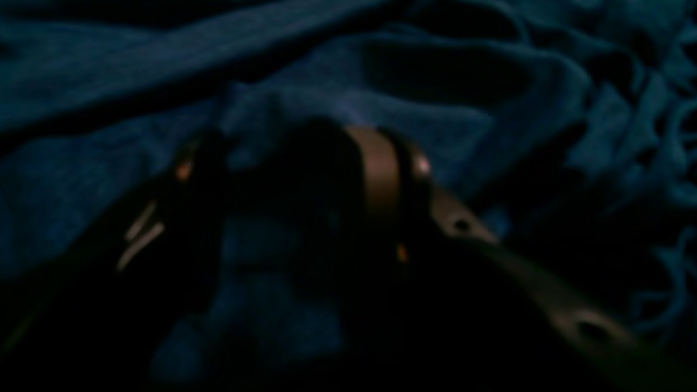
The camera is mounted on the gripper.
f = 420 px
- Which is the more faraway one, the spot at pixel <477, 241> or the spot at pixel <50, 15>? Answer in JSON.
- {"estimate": "spot at pixel <50, 15>"}
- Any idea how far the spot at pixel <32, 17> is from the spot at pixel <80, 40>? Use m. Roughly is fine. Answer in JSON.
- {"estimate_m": 0.02}
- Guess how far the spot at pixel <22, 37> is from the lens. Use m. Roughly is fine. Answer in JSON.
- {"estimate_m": 0.15}
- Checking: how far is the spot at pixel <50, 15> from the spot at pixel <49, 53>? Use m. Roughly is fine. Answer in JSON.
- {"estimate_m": 0.02}
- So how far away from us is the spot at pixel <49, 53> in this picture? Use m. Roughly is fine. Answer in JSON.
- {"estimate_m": 0.15}
